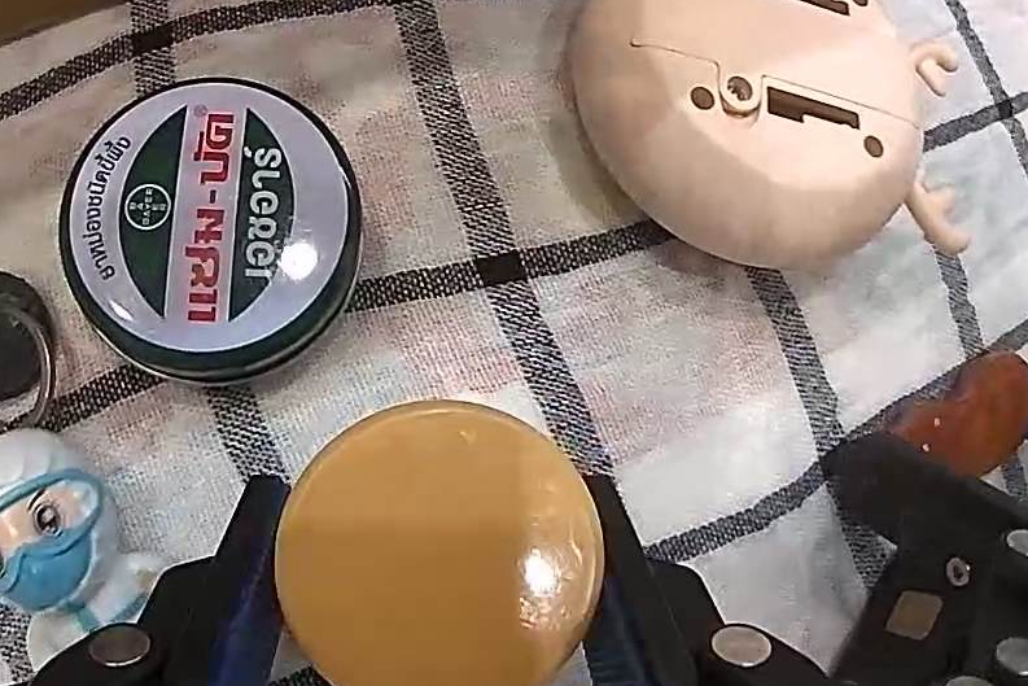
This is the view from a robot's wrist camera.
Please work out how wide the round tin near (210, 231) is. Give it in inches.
Approximately 1.8 in.

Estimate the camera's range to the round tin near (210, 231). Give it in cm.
Approximately 11.6 cm.

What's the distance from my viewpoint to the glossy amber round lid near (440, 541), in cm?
Approximately 9.0 cm.

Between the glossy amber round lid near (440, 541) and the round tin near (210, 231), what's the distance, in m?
Approximately 0.058 m.

